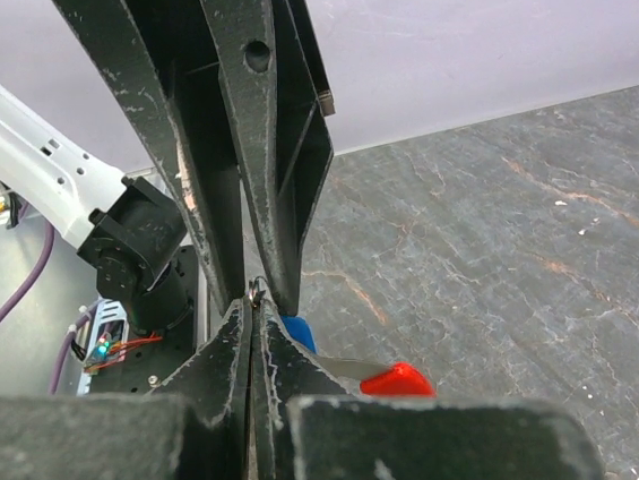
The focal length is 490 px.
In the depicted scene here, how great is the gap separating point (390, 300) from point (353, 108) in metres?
0.354

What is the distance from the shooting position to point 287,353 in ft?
0.321

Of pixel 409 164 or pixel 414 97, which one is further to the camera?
pixel 414 97

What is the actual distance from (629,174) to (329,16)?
390 mm

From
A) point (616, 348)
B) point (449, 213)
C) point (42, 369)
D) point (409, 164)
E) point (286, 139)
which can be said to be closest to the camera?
point (286, 139)

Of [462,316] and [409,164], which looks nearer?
[462,316]

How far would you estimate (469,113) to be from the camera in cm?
76.9

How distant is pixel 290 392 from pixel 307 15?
0.475ft

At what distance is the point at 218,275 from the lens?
154mm

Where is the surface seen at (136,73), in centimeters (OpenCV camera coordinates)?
(-5.6, -5.1, 14.4)

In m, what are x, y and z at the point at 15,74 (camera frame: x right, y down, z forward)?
(-0.397, -0.218, 0.597)

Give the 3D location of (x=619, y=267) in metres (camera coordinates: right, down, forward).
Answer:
(0.266, 0.026, 0.472)

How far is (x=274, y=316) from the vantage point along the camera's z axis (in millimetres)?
126

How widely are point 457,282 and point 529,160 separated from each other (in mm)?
216

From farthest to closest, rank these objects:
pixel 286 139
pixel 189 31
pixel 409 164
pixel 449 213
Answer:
pixel 409 164 → pixel 449 213 → pixel 286 139 → pixel 189 31

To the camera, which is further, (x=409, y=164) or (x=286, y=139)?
(x=409, y=164)

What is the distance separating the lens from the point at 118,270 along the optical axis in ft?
1.253

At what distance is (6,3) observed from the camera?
54.6 centimetres

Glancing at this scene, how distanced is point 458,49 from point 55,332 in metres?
0.627

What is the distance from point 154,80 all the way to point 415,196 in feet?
1.543

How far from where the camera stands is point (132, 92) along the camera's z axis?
0.147m

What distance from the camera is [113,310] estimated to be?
509 mm

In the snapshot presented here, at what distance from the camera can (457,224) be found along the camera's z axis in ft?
1.782
